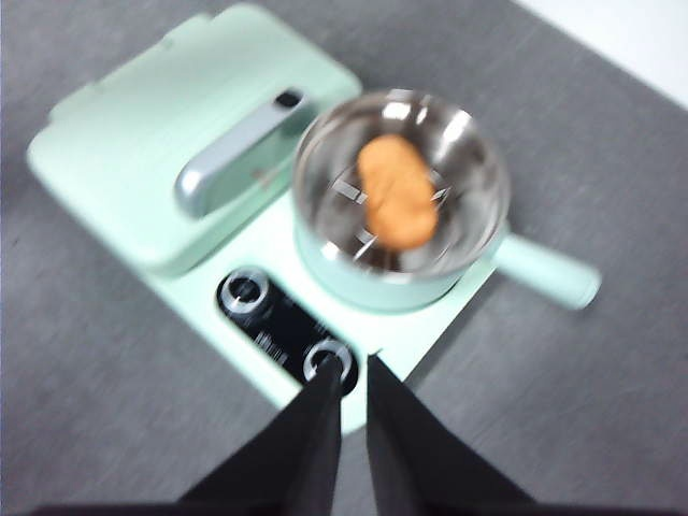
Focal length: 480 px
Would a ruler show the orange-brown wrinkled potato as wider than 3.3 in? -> Nope.
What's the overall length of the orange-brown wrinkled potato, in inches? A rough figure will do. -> 4
